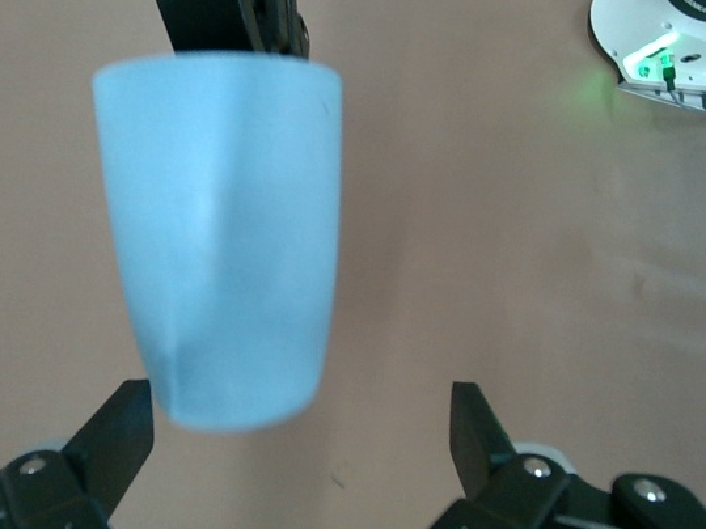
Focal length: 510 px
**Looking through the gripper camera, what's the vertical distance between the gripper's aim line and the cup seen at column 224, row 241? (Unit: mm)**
Up: 59 millimetres

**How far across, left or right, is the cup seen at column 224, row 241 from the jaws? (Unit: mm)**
Left: 19 millimetres

